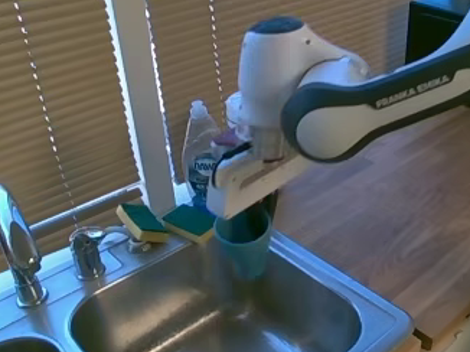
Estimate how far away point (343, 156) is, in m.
0.679
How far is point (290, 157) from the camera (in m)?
0.867
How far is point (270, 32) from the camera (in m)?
0.715
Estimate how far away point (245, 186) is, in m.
0.799
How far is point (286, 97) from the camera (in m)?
0.748
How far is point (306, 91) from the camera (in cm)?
66.3
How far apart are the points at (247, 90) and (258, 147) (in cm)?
8.2
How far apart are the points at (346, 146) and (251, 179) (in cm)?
19.0
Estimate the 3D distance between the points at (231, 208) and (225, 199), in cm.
2.1
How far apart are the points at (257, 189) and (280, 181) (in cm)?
5.2
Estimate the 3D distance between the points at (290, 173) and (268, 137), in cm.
12.0
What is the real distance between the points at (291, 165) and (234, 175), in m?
0.130
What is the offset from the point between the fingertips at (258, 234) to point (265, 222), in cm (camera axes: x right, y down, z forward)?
1.3, -2.0, -2.0
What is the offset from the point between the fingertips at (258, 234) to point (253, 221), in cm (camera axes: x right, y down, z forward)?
-0.7, -2.3, -2.4
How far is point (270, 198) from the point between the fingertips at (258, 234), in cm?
7.6
